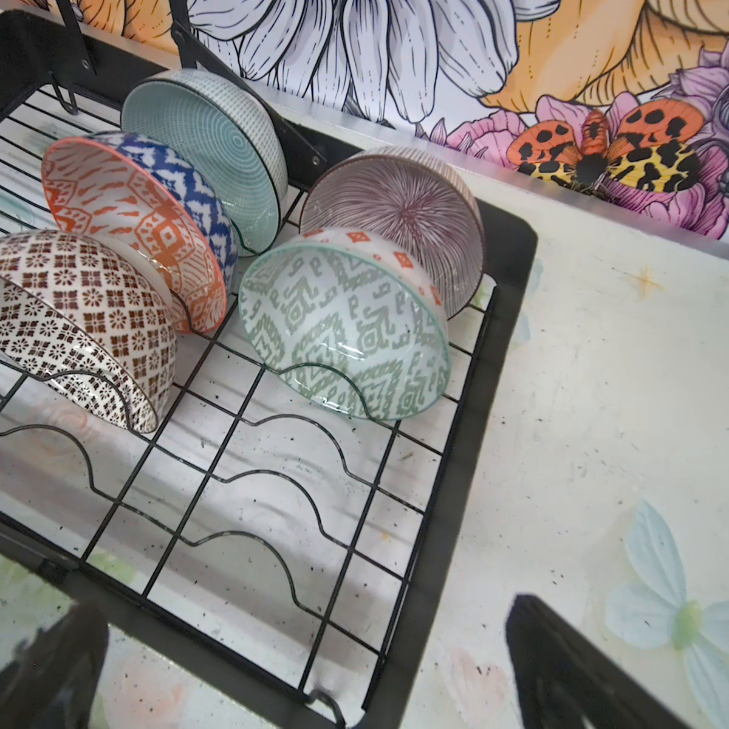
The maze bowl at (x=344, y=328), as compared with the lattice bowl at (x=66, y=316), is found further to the right in the image.
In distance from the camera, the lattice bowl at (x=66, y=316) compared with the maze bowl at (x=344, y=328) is closer.
